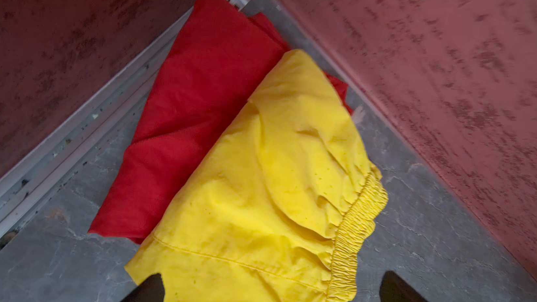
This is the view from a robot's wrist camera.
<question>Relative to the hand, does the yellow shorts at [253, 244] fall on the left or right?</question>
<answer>left</answer>
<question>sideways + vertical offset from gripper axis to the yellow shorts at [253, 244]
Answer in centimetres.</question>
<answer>left: 1.8, down: 10.0</answer>
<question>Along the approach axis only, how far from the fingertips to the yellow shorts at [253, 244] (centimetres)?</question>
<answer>11.7</answer>
